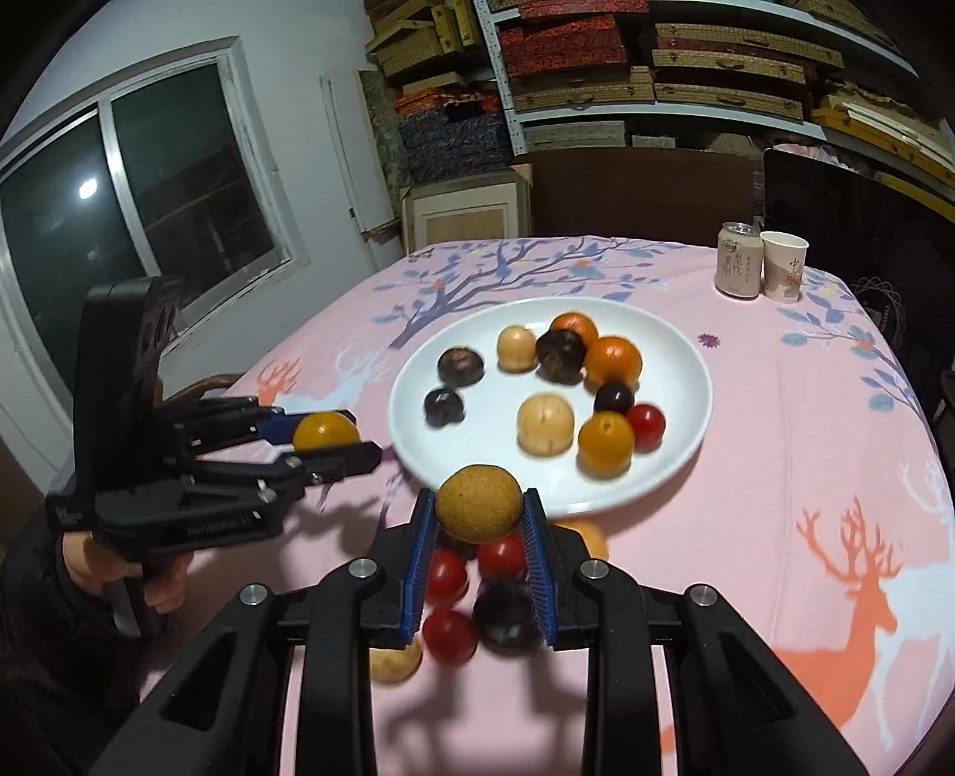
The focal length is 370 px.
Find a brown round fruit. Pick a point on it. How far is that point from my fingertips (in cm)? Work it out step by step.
Where the fingertips would meet: pixel (483, 508), depth ≈ 12.9 cm
Brown round fruit: pixel (477, 505), depth ≈ 11.0 cm
Forward = object depth - fingertip depth = 11.0 - 12.9 = -1.9 cm
Right of the fingertips ≈ -0.2 cm
Down from the fingertips ≈ -0.7 cm
Total distance = √(forward² + right² + down²) = √((-1.9)² + (-0.2)² + (-0.7)²) = 2.0 cm
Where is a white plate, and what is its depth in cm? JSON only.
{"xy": [686, 370], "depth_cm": 26.3}
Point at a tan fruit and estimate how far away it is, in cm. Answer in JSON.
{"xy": [394, 663], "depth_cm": 14.9}
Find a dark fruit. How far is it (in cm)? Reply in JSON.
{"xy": [505, 615], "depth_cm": 16.4}
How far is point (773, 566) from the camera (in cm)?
15.1
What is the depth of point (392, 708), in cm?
14.5
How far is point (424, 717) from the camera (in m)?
0.141
